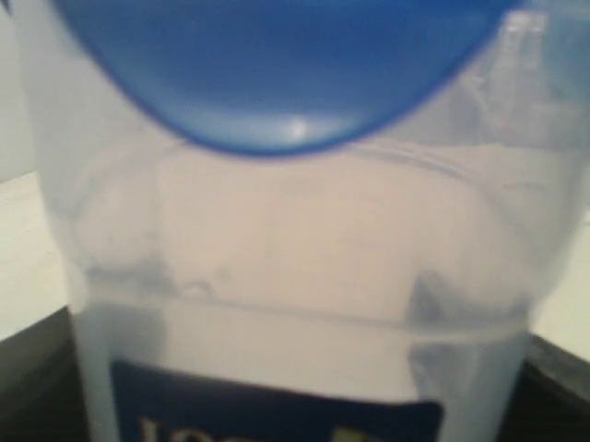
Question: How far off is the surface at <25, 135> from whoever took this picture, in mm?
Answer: 552

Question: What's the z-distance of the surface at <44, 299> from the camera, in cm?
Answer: 30.9

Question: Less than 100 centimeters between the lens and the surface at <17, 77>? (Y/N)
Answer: Y

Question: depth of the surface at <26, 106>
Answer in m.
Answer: 0.547

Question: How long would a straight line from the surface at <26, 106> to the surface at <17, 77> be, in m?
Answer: 0.034

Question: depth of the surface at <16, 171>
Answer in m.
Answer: 0.546

